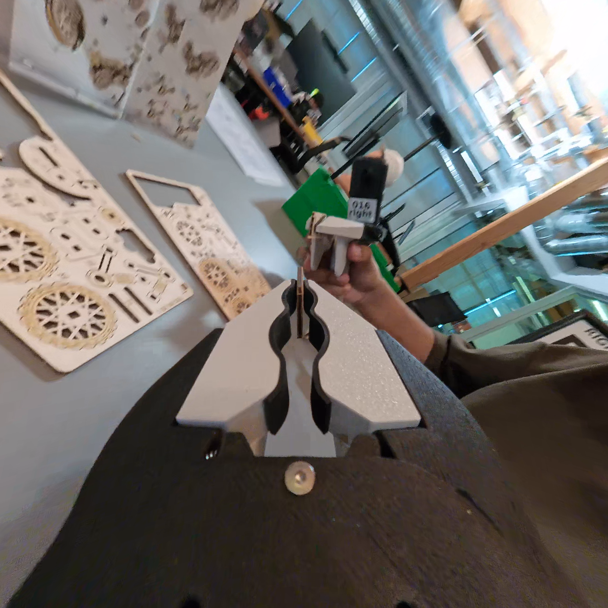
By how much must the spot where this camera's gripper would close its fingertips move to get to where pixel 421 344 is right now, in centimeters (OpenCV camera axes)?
(19.4, 8.1, 26.8)

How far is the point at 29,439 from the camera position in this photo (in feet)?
0.283

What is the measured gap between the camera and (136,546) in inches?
1.64

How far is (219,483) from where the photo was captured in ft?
0.162

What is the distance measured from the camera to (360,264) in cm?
31.6

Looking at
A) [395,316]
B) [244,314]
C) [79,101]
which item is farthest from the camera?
[395,316]

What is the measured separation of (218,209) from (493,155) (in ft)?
18.660

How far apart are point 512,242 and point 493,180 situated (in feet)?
3.814

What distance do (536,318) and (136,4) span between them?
210.24 inches

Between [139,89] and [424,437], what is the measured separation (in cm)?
31.8

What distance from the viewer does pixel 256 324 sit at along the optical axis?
97 mm

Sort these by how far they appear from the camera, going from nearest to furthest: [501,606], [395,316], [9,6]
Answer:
1. [501,606]
2. [9,6]
3. [395,316]

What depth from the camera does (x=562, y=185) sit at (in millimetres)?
2273

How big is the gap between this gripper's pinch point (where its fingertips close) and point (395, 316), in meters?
0.291

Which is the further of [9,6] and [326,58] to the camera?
[326,58]

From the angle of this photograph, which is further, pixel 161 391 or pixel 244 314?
pixel 244 314

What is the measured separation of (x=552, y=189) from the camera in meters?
2.341

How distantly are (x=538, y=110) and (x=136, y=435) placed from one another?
5.481m

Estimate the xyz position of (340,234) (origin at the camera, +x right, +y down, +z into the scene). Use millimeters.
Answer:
(34, -65, 238)

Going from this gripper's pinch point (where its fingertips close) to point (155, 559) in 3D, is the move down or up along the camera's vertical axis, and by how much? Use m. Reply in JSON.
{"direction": "down", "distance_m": 0.055}

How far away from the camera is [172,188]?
0.760 ft

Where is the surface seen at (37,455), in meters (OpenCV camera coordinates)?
(-0.090, 0.051, 0.086)

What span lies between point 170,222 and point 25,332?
0.415 ft

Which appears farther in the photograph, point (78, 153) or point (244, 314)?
point (78, 153)

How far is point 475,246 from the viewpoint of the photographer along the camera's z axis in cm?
255.9

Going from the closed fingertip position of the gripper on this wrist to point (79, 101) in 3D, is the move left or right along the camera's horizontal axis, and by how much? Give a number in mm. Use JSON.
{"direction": "left", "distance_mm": 168}

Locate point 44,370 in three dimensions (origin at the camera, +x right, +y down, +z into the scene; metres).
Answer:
(-0.100, 0.026, 0.098)
